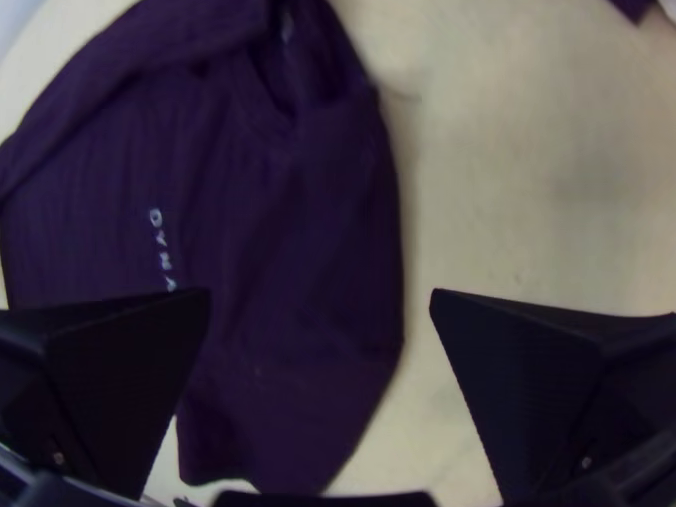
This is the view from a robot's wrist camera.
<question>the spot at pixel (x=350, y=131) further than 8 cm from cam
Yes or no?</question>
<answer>Yes.</answer>
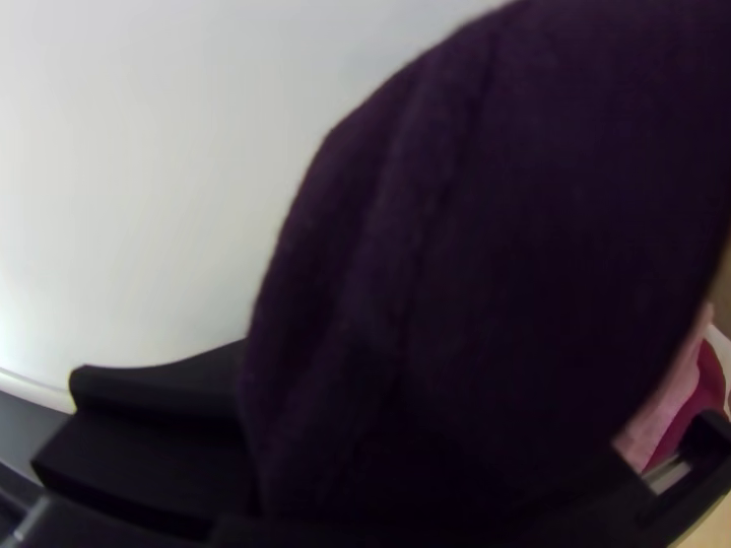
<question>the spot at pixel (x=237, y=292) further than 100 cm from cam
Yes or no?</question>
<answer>No.</answer>
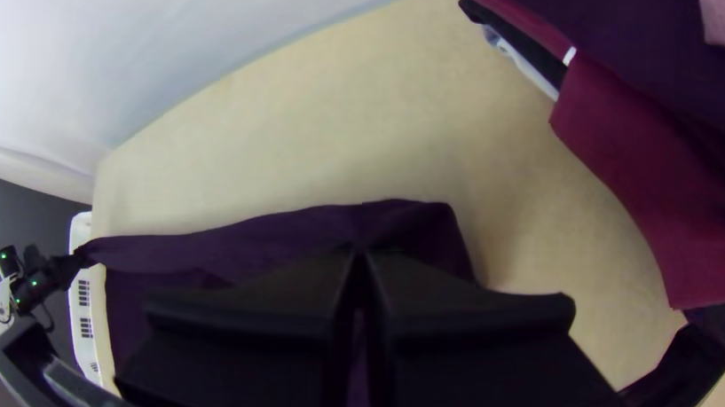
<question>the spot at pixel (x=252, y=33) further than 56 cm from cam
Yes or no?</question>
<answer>No.</answer>
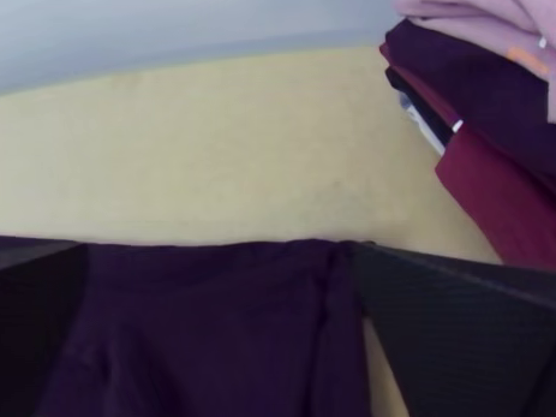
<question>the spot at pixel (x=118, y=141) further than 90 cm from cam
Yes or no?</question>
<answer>No.</answer>
